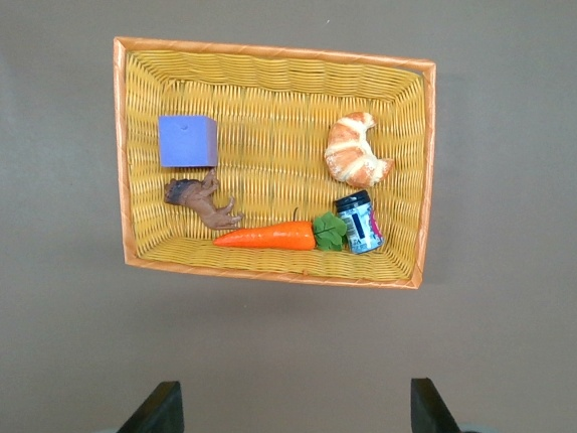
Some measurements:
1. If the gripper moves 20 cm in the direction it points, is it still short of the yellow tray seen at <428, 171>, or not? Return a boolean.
True
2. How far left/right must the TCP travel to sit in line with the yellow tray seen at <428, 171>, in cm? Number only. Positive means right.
+14.5
